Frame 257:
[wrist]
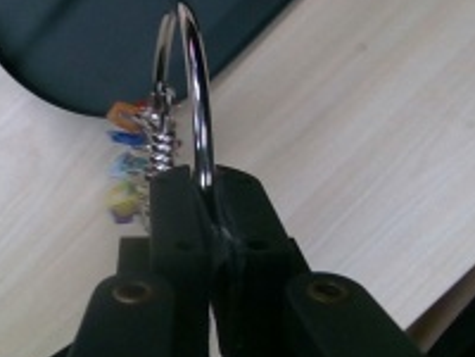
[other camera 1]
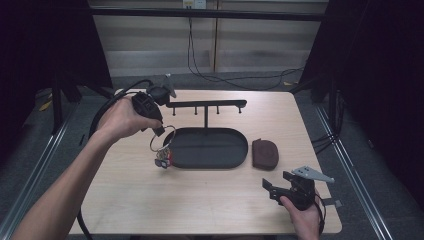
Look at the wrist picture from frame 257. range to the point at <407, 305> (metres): 0.346
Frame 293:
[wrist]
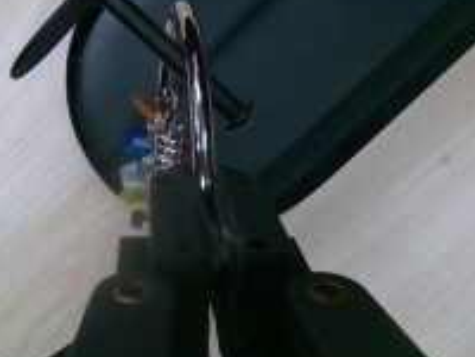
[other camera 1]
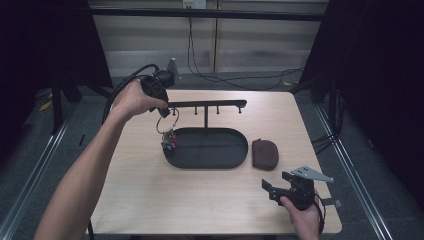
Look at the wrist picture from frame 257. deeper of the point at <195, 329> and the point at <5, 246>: point at <5, 246>
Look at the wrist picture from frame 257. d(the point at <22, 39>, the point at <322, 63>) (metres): 0.170
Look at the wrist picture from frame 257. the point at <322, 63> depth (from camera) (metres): 0.309
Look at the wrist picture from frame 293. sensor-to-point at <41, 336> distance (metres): 0.289
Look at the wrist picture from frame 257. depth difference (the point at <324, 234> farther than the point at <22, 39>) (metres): 0.058
